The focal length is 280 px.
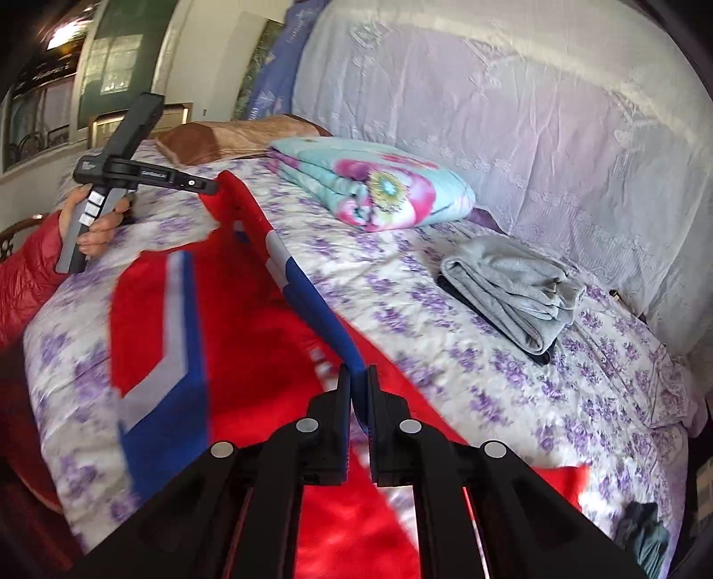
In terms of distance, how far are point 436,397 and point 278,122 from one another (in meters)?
0.94

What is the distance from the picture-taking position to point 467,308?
424 mm

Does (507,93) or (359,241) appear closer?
(359,241)

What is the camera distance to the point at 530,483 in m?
0.05

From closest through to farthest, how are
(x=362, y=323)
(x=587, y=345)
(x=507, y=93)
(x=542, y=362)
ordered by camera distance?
(x=362, y=323) < (x=542, y=362) < (x=587, y=345) < (x=507, y=93)

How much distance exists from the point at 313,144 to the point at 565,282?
2.061 ft

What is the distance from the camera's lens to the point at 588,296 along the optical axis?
1.561ft

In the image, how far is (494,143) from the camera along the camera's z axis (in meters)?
0.60

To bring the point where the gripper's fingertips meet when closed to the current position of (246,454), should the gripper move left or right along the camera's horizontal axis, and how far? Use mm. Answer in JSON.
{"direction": "left", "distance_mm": 34}

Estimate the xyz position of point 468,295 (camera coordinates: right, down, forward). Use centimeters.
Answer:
(17.7, -1.3, 41.8)

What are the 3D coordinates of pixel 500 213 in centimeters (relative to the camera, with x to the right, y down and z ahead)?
(40.6, -25.8, 68.0)

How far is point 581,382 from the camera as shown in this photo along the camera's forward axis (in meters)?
0.36

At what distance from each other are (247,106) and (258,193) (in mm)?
1293

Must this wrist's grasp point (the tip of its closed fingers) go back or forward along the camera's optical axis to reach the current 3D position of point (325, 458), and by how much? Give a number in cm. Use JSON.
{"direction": "back", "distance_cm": 6.2}

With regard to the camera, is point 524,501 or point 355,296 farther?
point 355,296

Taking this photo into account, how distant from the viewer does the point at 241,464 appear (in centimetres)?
6.3

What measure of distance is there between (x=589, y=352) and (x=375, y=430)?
60.5 centimetres

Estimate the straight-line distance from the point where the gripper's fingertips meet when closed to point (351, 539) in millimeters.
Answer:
120

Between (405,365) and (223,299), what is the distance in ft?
0.69

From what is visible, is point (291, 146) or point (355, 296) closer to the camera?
point (355, 296)

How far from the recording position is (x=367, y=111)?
79.6 cm

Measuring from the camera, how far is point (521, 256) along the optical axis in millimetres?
426

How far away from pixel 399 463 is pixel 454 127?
2.805 ft

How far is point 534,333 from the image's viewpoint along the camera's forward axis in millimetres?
357

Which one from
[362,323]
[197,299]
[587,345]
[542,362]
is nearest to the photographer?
[197,299]

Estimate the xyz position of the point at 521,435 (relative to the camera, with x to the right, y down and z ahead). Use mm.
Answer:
(190, 153, 251)

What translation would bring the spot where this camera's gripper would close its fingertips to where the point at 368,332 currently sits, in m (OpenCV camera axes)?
(0.010, -0.003, 0.189)
